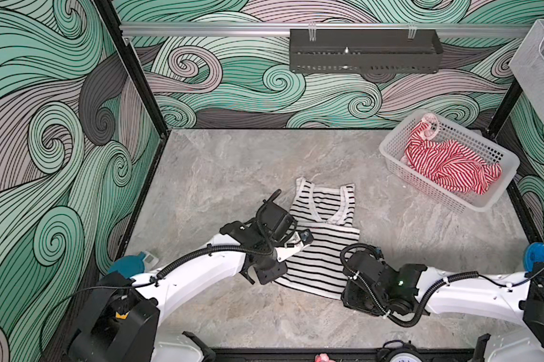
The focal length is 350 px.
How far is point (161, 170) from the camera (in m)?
1.122
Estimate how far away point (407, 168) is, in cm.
99.4
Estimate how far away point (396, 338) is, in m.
0.801
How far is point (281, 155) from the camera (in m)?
1.165
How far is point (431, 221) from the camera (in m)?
1.002
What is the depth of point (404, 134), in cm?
113.2
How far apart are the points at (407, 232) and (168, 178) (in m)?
0.748
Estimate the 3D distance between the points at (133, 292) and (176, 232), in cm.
55.1
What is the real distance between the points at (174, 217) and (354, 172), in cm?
56.1
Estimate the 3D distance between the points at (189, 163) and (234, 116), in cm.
23.4
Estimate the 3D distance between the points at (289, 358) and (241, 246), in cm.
36.5
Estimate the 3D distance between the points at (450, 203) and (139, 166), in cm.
96.9
